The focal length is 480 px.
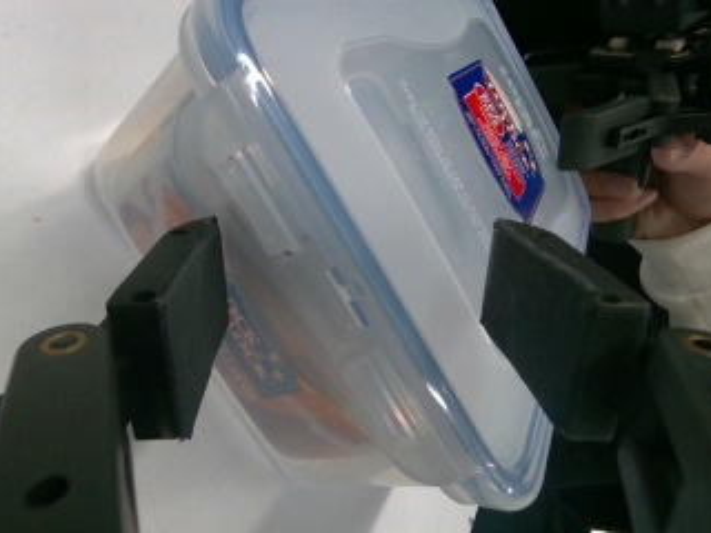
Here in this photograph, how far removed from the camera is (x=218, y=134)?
0.286ft

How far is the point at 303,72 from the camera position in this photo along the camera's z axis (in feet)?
0.30

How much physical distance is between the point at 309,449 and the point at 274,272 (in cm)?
5.8

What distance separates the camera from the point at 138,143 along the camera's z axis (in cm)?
11.1

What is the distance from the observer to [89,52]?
137 millimetres

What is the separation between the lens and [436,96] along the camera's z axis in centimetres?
13.2

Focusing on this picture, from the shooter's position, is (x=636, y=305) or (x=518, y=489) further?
(x=518, y=489)

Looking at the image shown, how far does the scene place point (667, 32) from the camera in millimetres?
242

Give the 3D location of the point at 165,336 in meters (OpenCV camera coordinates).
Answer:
(-0.027, 0.010, 0.066)

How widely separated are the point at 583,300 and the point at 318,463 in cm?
8.7

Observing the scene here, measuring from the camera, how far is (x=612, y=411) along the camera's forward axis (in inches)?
3.05

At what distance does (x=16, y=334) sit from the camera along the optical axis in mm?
98

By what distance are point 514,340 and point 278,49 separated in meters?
0.07

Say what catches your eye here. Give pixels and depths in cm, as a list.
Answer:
- box [387,167]: 10.4 cm

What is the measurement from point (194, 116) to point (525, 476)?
0.10m

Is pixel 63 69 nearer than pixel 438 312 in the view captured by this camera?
No

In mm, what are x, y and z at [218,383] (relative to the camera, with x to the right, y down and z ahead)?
(-38, 33, 133)

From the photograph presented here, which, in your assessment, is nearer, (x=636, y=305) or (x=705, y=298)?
(x=636, y=305)
